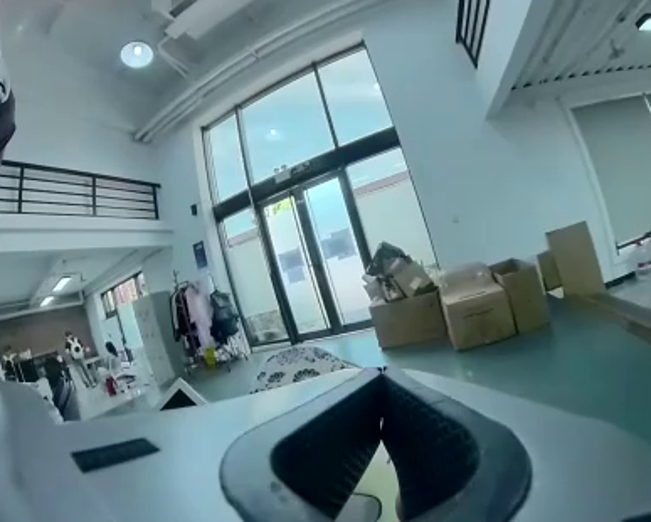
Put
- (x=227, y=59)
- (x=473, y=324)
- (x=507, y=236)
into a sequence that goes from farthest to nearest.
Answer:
(x=227, y=59), (x=507, y=236), (x=473, y=324)

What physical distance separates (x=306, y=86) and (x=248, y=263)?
123.47 inches

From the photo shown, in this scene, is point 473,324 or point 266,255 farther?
point 266,255

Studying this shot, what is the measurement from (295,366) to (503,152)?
3.28 meters

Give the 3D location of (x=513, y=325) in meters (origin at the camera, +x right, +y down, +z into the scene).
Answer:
(1.589, 0.592, 1.787)

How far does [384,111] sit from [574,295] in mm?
3507

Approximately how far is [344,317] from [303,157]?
8.391ft

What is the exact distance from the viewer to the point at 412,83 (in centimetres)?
289.4

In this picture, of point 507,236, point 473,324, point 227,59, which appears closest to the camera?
point 473,324

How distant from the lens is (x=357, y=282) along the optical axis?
3710 millimetres

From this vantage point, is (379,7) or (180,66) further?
(180,66)

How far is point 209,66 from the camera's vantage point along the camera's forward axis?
3998 millimetres

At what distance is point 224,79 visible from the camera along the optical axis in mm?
3771

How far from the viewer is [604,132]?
1.89m

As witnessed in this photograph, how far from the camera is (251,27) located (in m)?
3.62

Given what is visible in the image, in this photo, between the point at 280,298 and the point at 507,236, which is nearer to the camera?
the point at 507,236

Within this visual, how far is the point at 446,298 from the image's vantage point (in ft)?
7.01

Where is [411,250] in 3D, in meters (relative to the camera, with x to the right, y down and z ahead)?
(1.167, -0.144, 3.339)

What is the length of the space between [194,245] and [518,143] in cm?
530.3

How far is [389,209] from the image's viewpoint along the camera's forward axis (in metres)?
3.42

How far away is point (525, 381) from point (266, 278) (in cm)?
381.8

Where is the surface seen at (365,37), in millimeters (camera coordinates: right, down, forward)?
(469, -3439, 3104)

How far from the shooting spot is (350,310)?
3796 millimetres
